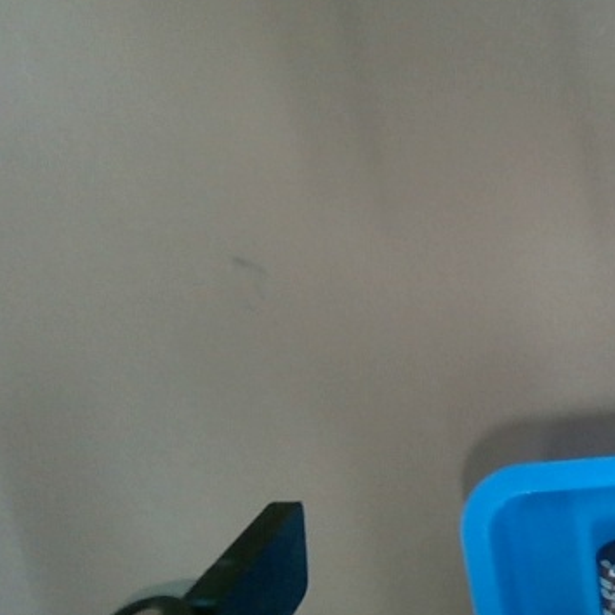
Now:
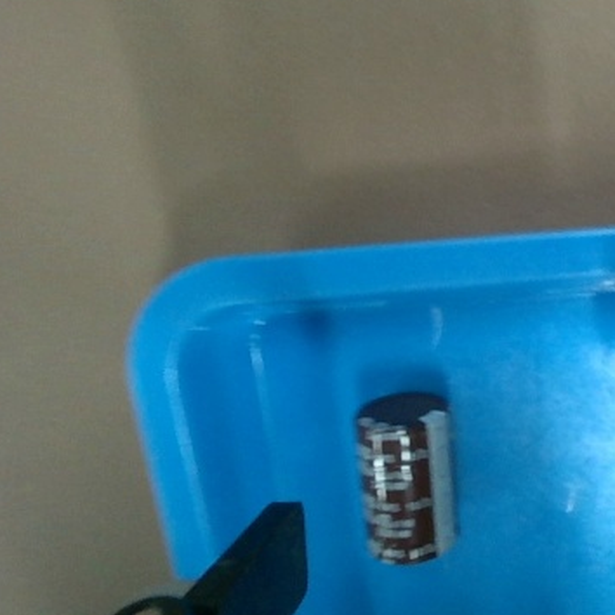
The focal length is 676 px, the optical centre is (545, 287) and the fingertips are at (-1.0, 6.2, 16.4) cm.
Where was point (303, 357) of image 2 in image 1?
[558, 518]
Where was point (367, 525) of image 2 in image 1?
out of view
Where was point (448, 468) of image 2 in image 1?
out of view
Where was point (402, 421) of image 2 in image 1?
out of view
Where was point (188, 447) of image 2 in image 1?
[496, 586]
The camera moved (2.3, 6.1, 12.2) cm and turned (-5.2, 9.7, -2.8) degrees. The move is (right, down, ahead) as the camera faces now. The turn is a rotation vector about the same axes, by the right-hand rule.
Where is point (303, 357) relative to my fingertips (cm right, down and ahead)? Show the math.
Match in image 1: (558, 518)
Lens distortion: small
Corrected for the turn = (558, 518) rotated by (5.2, -9.7, 2.8) degrees = (434, 451)
Disparity in x = 434 - 303 = 131 px
Pixels from centre = 434 - 545 = -111 px
Depth = (focal length · move right - pixels from centre · move ahead) / disparity = (676 · 2.3 - (-111) · 12.2) / 131 = (1554.8 - (-1354.2)) / 131 = 2909 / 131 = 22.2 cm
Right of the camera = (x - centre x) · depth / focal length = (303 - 545) · 22.2 / 676 = -7.9 cm
Down from the camera = (y - centre y) · depth / focal length = (357 - 287) · 22.2 / 676 = 2.3 cm
From the fingertips = (right, down, depth) - fingertips = (-7.9, 2.3, 22.2) - (-1.0, 6.2, 16.4) = (-6.9, -3.9, 5.8) cm
Would closing now pinch that exact spot? no
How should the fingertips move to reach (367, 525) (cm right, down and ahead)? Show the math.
Match in image 1: out of view, so can't triangulate
Depth ≈ 20.9 cm
Right of the camera = (x - centre x) · depth / focal length = (367 - 545) · 20.9 / 676 = -5.5 cm
Down from the camera = (y - centre y) · depth / focal length = (525 - 287) · 20.9 / 676 = 7.4 cm
From the fingertips = (right, down, depth) - fingertips = (-5.5, 7.4, 20.9) - (-1.0, 6.2, 16.4) = (-4.5, 1.2, 4.5) cm
Would closing now pinch that exact spot? no
